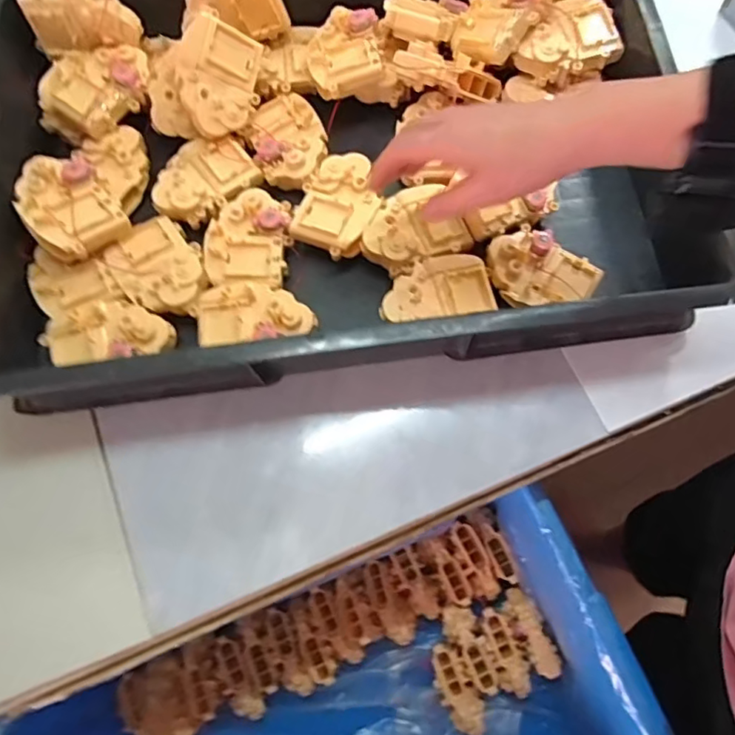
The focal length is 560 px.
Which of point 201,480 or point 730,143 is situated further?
point 201,480

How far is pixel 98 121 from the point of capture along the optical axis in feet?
1.737

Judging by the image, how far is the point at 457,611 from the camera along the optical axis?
0.643 m

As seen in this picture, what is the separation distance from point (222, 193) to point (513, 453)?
0.355 m

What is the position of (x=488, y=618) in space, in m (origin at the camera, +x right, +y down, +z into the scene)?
(0.142, 0.288, 0.629)

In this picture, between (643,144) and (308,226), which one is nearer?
(643,144)

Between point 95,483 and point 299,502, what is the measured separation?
0.560 feet

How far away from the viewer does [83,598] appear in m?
0.447

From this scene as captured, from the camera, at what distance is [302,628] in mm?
643

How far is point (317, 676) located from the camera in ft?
2.040

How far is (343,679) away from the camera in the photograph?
0.657m

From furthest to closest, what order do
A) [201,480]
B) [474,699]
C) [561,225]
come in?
[474,699], [561,225], [201,480]

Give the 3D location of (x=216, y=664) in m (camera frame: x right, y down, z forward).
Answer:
(-0.166, 0.332, 0.630)

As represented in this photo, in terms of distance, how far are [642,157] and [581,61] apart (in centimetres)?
25.0

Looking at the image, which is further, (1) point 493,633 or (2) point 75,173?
(1) point 493,633

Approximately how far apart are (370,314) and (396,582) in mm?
331

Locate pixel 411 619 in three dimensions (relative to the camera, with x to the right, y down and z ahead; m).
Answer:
(0.054, 0.297, 0.650)

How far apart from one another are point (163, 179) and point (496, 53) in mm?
330

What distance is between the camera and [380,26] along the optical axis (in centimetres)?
53.8

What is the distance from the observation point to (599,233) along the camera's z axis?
20.38 inches

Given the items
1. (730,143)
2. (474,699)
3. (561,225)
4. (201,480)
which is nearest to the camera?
(730,143)

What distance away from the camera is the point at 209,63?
0.518 metres

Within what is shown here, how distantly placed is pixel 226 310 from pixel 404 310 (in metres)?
0.151
